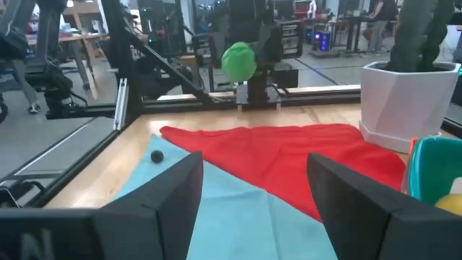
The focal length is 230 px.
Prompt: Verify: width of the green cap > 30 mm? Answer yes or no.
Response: Yes

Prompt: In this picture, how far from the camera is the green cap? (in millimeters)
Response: 313 mm

